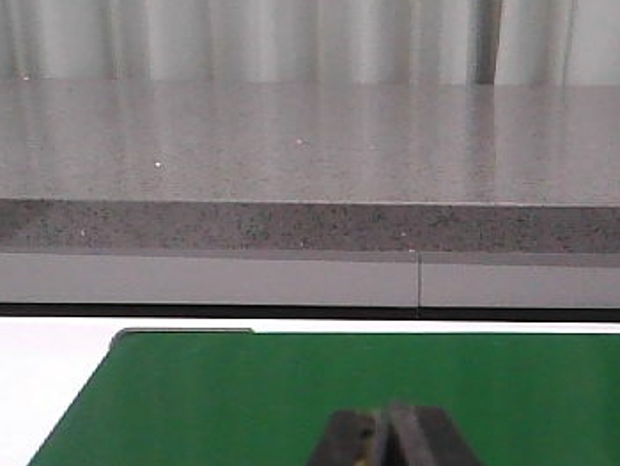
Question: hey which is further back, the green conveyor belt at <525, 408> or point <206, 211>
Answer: Point <206, 211>.

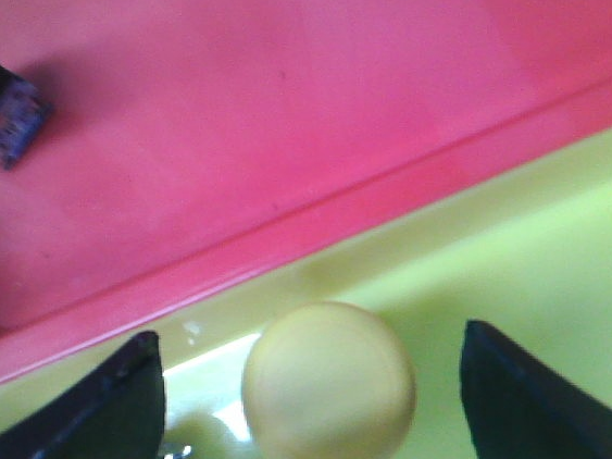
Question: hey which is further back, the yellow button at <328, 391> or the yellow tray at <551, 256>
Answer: The yellow tray.

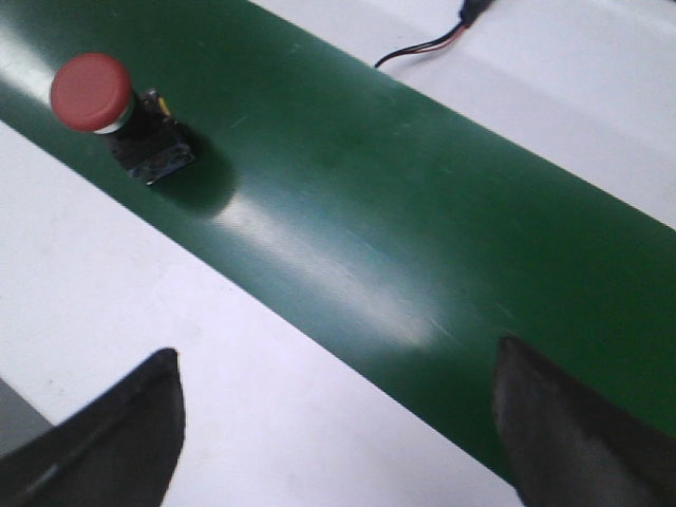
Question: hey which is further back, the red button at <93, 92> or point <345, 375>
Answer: Point <345, 375>.

